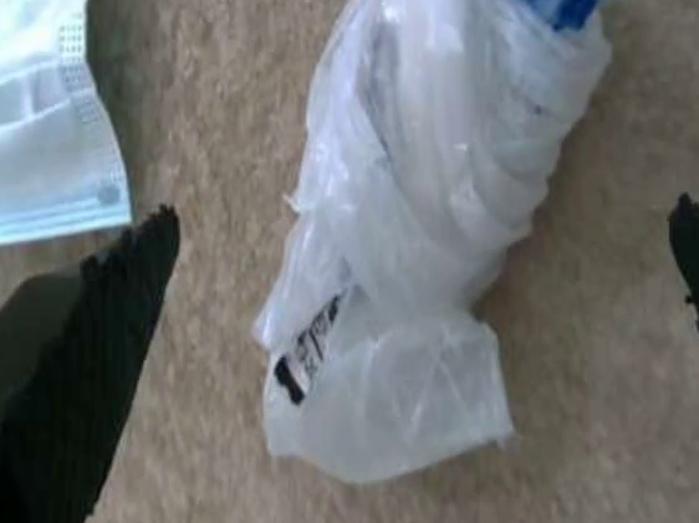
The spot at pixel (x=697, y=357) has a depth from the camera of 6.0 inches.
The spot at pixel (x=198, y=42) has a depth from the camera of 8.0 inches.
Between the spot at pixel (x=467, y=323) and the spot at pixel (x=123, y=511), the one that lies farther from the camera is the spot at pixel (x=123, y=511).
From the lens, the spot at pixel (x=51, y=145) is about 8.3 inches away.
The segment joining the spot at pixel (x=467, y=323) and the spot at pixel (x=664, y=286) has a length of 2.1 inches.
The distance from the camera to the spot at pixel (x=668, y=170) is 6.0 inches.
